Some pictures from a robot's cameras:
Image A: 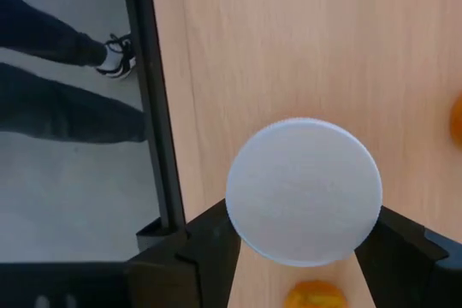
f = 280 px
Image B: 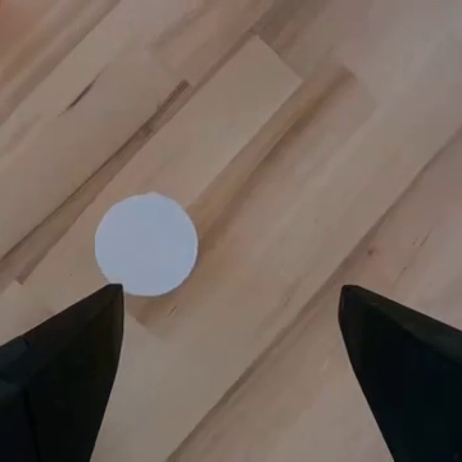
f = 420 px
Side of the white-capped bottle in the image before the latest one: right.
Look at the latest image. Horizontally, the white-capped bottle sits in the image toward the left.
